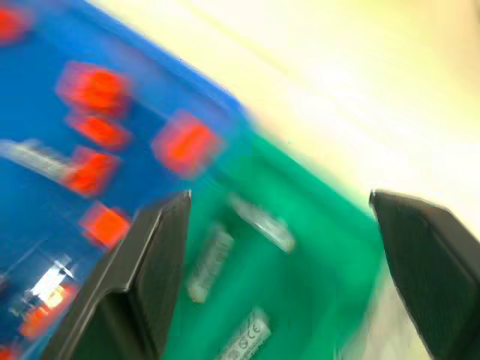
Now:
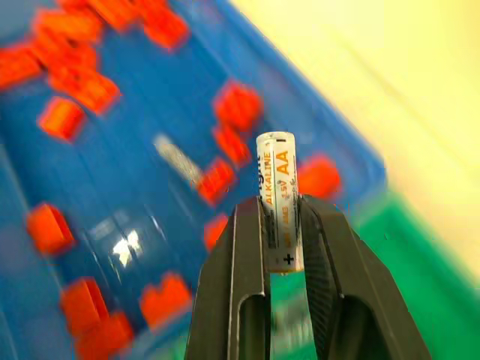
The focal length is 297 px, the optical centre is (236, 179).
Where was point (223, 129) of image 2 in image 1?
[82, 116]
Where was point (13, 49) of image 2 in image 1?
out of view
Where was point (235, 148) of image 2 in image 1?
[99, 132]
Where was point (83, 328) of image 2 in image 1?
out of view
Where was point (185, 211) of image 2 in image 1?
[55, 210]
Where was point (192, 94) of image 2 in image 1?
[41, 85]
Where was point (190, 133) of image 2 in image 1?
[45, 127]
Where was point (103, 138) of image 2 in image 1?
out of view
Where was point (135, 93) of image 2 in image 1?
out of view
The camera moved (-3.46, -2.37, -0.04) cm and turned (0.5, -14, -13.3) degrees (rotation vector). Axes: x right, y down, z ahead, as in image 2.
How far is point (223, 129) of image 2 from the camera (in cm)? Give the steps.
Same point in image 1: (82, 116)
Lens distortion: small
Without the rotation = (82, 116) rotated by (-0.5, 14, 13.3) degrees = (181, 101)
Disparity in x = 181 - 223 = -42 px
Pixels from centre = 181 - 236 = -55 px
Depth = (focal length * move right - pixels from centre * move ahead) / disparity = (297 * (-3.46) - (-55) * (-0.04)) / (-42) = (-1027.62 - 2.2) / (-42) = -1029.82 / (-42) = 24.5 cm
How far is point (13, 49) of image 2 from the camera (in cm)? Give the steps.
Same point in image 1: out of view, so can't triangulate
Estimated depth: about 27.4 cm
